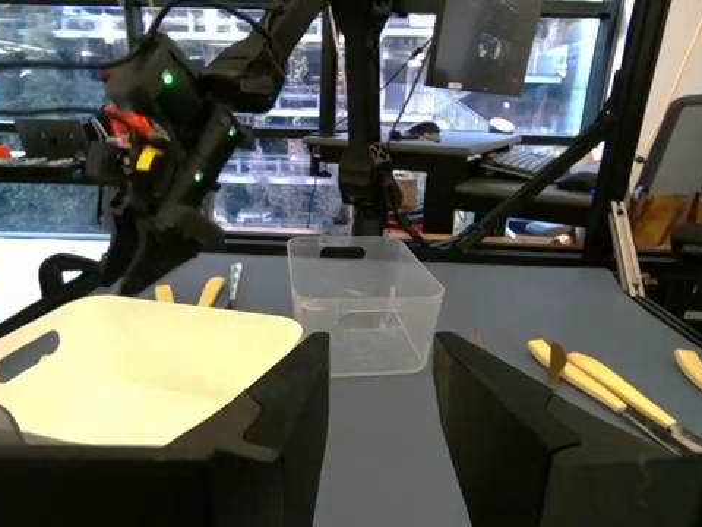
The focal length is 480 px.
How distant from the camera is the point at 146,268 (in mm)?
431

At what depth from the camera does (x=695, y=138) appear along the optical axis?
1.445m

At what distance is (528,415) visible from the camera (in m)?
0.068

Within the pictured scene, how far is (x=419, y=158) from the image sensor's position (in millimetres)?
1109

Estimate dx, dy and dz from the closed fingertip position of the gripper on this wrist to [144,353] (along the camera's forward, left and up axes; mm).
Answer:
(284, 182, -56)

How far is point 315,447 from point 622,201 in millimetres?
773

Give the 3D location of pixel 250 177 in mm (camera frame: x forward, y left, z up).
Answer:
(3482, 742, 631)

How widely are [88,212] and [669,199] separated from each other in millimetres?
3548

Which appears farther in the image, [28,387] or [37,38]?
[37,38]

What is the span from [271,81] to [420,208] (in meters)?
0.735

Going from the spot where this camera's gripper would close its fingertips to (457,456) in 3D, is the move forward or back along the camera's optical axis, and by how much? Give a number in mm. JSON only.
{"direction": "back", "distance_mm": 19}

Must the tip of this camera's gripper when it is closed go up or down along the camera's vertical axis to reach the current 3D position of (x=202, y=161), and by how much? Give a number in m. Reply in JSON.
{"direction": "up", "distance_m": 0.119}

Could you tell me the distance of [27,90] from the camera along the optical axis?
323.3cm

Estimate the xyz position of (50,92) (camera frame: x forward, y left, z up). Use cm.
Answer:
(324.6, 211.5, 119.9)

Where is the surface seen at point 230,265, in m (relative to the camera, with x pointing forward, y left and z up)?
(0.703, 0.181, -0.003)

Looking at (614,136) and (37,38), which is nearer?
(614,136)

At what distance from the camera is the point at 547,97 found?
3.467 m

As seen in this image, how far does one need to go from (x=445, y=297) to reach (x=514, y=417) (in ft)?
1.839

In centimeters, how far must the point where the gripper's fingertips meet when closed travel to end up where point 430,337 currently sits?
33.2

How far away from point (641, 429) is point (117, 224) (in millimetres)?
506

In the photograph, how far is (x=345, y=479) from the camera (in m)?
0.315

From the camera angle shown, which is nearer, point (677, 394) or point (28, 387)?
point (28, 387)

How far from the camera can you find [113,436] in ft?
1.109

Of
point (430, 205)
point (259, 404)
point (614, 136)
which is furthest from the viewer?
point (430, 205)

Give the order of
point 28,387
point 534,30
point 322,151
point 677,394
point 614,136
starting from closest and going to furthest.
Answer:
point 28,387 < point 677,394 < point 614,136 < point 322,151 < point 534,30

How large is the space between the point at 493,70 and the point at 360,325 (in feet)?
3.442

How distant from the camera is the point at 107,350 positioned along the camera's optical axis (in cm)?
39.2
